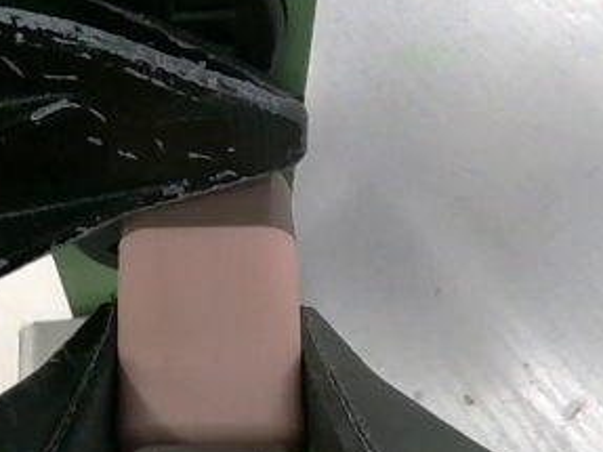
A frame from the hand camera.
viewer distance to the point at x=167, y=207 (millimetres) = 123
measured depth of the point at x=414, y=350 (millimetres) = 257
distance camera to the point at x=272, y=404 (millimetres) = 112
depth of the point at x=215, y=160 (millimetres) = 118
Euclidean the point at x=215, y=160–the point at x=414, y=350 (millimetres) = 154
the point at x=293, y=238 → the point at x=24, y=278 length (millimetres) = 225
